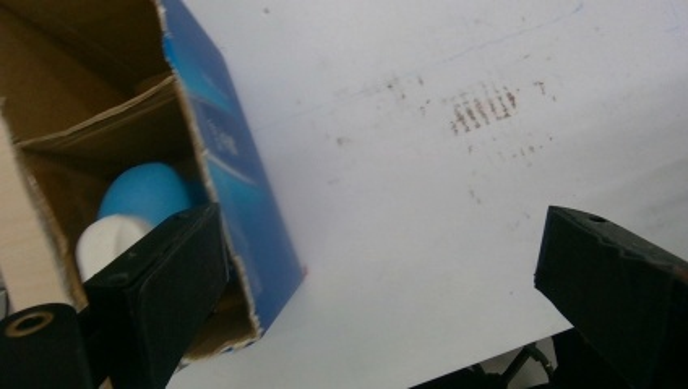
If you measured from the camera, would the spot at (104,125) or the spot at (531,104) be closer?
the spot at (104,125)
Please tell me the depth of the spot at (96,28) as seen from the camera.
approx. 26.4 centimeters
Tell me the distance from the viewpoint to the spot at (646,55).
approx. 35.9 centimeters
